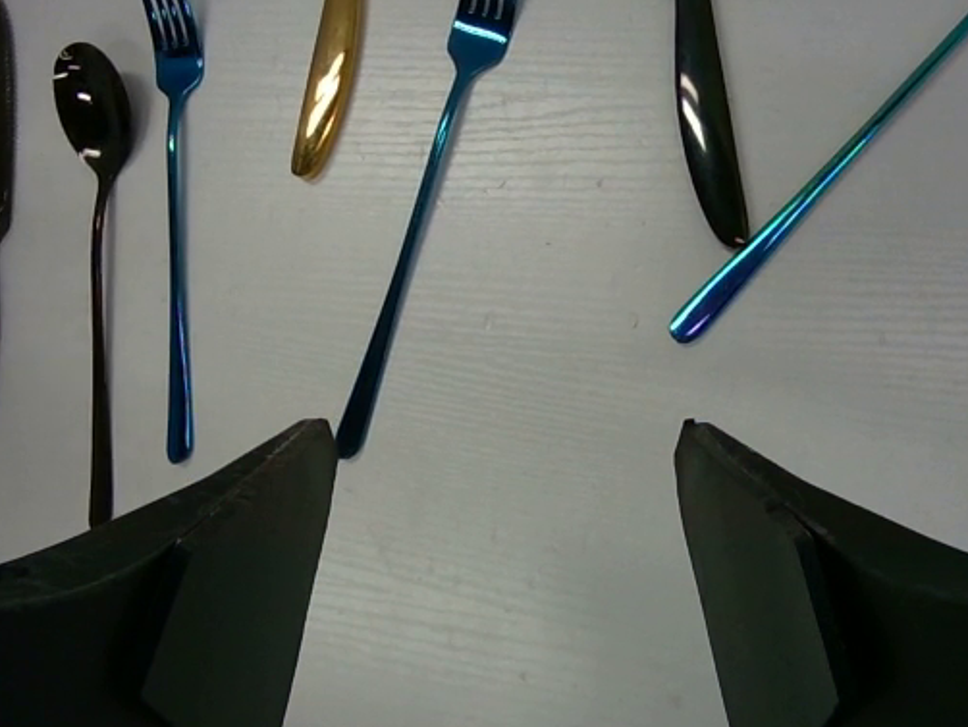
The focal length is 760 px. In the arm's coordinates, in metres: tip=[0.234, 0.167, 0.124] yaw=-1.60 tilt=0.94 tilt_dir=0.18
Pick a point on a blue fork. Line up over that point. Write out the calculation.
Blue fork: at (483, 22)
Where the gripper would land: (605, 409)
Offset right in the image ≈ -0.042 m
Offset up in the image ≈ 0.145 m
Image right, in the arm's axes = (cos(yaw), sin(yaw)) = (cos(-1.60), sin(-1.60)) = (-0.029, -1.000)
Image up, in the arm's axes = (-sin(yaw), cos(yaw)) = (1.000, -0.029)
Move = offset right · image right + offset up · image up = -0.042 · (-0.029, -1.000) + 0.145 · (1.000, -0.029) = (0.146, 0.038) m
Target = tip + move = (0.234, 0.167) + (0.146, 0.038) = (0.380, 0.205) m
Length of the move = √(0.146² + 0.038²) = 0.151 m
Lined up already (within 0.02 m)? 0.151 ≥ 0.02, so no
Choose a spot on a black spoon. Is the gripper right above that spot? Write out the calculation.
Black spoon: at (89, 93)
Where the gripper would land: (605, 409)
Offset right in the image ≈ -0.210 m
Offset up in the image ≈ 0.132 m
Image right, in the arm's axes = (cos(yaw), sin(yaw)) = (cos(-1.60), sin(-1.60)) = (-0.029, -1.000)
Image up, in the arm's axes = (-sin(yaw), cos(yaw)) = (1.000, -0.029)
Move = offset right · image right + offset up · image up = -0.210 · (-0.029, -1.000) + 0.132 · (1.000, -0.029) = (0.138, 0.206) m
Target = tip + move = (0.234, 0.167) + (0.138, 0.206) = (0.372, 0.373) m
Length of the move = √(0.138² + 0.206²) = 0.248 m
Lined up (within 0.02 m)? 0.248 ≥ 0.02, so no
